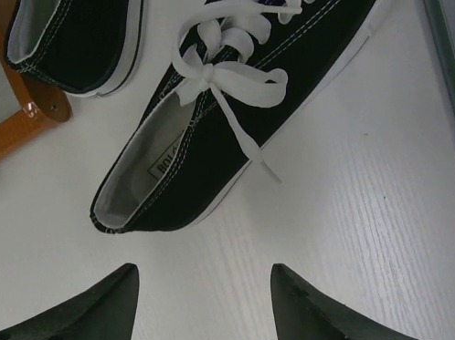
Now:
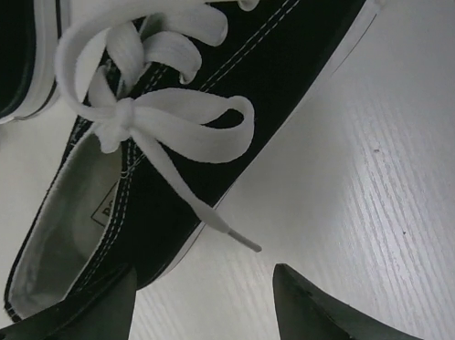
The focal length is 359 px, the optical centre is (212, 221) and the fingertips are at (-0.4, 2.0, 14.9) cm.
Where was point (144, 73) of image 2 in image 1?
[220, 51]
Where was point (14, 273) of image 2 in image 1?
[100, 192]
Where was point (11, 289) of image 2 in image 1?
[96, 203]
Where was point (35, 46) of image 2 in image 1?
[123, 41]
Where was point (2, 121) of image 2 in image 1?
[87, 95]
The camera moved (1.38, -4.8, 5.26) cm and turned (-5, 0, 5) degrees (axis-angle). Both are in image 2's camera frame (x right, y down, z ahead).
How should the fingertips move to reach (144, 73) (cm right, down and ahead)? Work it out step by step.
Match in image 1: (220, 51)
Lens distortion: small
With the camera's turn undone = (220, 51) rotated by (5, 0, -5) degrees = (203, 11)
Parallax in y = 11 - 73 = -62 px
Pixels from centre = 11 - 221 = -210 px
Depth = (focal length × move down - pixels from centre × move ahead) / parallax = (359 × (-4.8) - (-210) × 5.26) / (-62) = (-1723.2 - (-1104.6)) / (-62) = -618.6 / (-62) = 10.0 cm
Right of the camera = (x - centre x) × depth / focal length = (144 - 212) × 10.0 / 359 = -1.9 cm
Down from the camera = (y - centre y) × depth / focal length = (73 - 221) × 10.0 / 359 = -4.1 cm
Offset = (right, down, depth) - fingertips = (-1.9, -4.1, 10.0) - (-0.4, 2.0, 14.9) = (-1.5, -6.1, -4.9) cm
Between the fingers? no
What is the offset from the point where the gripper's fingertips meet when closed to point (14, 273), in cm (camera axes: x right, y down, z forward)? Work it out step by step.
Match in image 1: (100, 192)
Lens distortion: small
With the camera's turn undone = (100, 192) rotated by (5, 0, -5) degrees = (95, 170)
Parallax in y = 170 - 273 = -103 px
Pixels from centre = 170 - 221 = -51 px
Depth = (focal length × move down - pixels from centre × move ahead) / parallax = (359 × (-4.8) - (-51) × 5.26) / (-103) = (-1723.2 - (-268.26)) / (-103) = -1454.94 / (-103) = 14.1 cm
Right of the camera = (x - centre x) × depth / focal length = (14 - 212) × 14.1 / 359 = -7.8 cm
Down from the camera = (y - centre y) × depth / focal length = (273 - 221) × 14.1 / 359 = 2.0 cm
Offset = (right, down, depth) - fingertips = (-7.8, 2.0, 14.1) - (-0.4, 2.0, 14.9) = (-7.4, 0.0, -0.8) cm
Between the fingers? no
